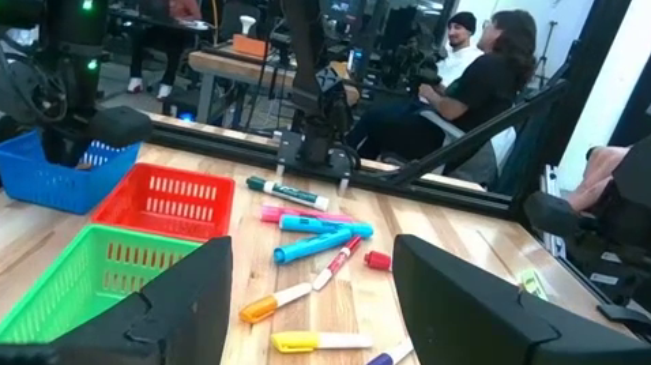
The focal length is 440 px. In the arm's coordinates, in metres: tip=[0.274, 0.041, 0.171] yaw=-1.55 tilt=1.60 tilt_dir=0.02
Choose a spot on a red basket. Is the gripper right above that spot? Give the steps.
Red basket: pixel (169, 202)
Where the gripper would land: below the image
Error right in the image ≈ -0.113 m
Error up in the image ≈ 0.379 m
Image right, in the arm's axes = (cos(yaw), sin(yaw)) = (cos(-1.55), sin(-1.55)) = (0.021, -1.000)
Image up, in the arm's axes = (-sin(yaw), cos(yaw)) = (1.000, 0.021)
Move = error right × image right + error up × image up = -0.113 × (0.021, -1.000) + 0.379 × (1.000, 0.021) = (0.377, 0.121) m
Target = tip + move = (0.274, 0.041) + (0.377, 0.121) = (0.651, 0.162) m
Distance to move = √(0.377² + 0.121²) = 0.396 m
Lined up (within 0.02 m)? 0.396 ≥ 0.02, so no
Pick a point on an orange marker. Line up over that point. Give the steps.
Orange marker: pixel (260, 308)
Where the gripper would land: below the image
Error right in the image ≈ 0.002 m
Error up in the image ≈ 0.227 m
Image right, in the arm's axes = (cos(yaw), sin(yaw)) = (cos(-1.55), sin(-1.55)) = (0.021, -1.000)
Image up, in the arm's axes = (-sin(yaw), cos(yaw)) = (1.000, 0.021)
Move = error right × image right + error up × image up = 0.002 × (0.021, -1.000) + 0.227 × (1.000, 0.021) = (0.227, 0.003) m
Target = tip + move = (0.274, 0.041) + (0.227, 0.003) = (0.501, 0.044) m
Distance to move = √(0.227² + 0.003²) = 0.227 m
Lined up before moving (within 0.02 m)? 0.227 ≥ 0.02, so no
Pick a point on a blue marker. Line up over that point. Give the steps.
Blue marker: pixel (288, 252)
Where the gripper would land: below the image
Error right in the image ≈ 0.027 m
Error up in the image ≈ 0.323 m
Image right, in the arm's axes = (cos(yaw), sin(yaw)) = (cos(-1.55), sin(-1.55)) = (0.021, -1.000)
Image up, in the arm's axes = (-sin(yaw), cos(yaw)) = (1.000, 0.021)
Move = error right × image right + error up × image up = 0.027 × (0.021, -1.000) + 0.323 × (1.000, 0.021) = (0.324, -0.020) m
Target = tip + move = (0.274, 0.041) + (0.324, -0.020) = (0.598, 0.021) m
Distance to move = √(0.324² + (-0.020)²) = 0.325 m
Lined up before moving (within 0.02 m)? 0.325 ≥ 0.02, so no
